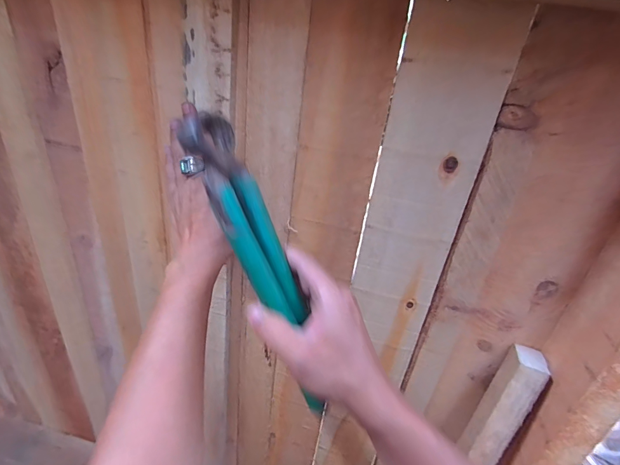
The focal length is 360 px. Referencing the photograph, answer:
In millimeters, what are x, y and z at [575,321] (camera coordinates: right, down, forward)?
(277, 92, 378)

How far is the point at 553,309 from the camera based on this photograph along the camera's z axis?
15.85 inches

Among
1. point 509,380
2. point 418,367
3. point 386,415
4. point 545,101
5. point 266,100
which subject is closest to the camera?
point 386,415

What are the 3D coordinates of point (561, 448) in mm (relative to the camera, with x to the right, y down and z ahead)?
(262, 224, 376)

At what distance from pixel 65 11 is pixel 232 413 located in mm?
645

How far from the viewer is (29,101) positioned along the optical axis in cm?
45.4

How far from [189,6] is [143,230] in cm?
29.3

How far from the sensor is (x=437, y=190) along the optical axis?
0.377 metres

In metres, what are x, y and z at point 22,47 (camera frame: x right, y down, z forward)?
(-0.334, -0.215, 0.421)

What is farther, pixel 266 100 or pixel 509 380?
pixel 509 380

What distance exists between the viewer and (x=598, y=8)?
275mm

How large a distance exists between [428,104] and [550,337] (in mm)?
302

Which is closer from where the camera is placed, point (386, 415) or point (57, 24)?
point (386, 415)

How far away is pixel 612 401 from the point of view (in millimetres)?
338

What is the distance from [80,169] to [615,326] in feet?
2.054

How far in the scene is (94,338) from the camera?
2.117 ft

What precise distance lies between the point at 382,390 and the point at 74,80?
0.470 meters

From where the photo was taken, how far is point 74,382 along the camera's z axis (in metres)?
0.724

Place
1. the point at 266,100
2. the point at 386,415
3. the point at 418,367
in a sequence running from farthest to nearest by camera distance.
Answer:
1. the point at 418,367
2. the point at 266,100
3. the point at 386,415

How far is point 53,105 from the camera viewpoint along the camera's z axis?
17.76 inches

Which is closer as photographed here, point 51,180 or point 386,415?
point 386,415

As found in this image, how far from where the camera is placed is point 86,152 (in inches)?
18.60

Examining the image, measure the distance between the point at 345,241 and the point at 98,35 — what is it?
349 mm
